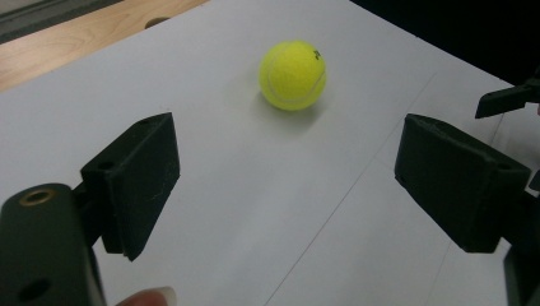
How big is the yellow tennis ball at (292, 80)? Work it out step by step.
True size: about 6.2 cm
Opposite edges: (292, 41), (292, 110)
Size in pixels = 110 - 41 = 69 px
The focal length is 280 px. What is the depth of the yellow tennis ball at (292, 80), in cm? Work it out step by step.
Distance from the camera = focal length * true size / size in pixels = 280 * 6.2 / 69 = 25.2 cm
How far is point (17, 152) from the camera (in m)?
0.22
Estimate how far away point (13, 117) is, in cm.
24.1
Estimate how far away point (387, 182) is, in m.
0.26
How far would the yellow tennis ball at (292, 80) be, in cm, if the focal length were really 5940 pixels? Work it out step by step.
Distance from the camera = focal length * true size / size in pixels = 5940 * 6.2 / 69 = 533.7 cm
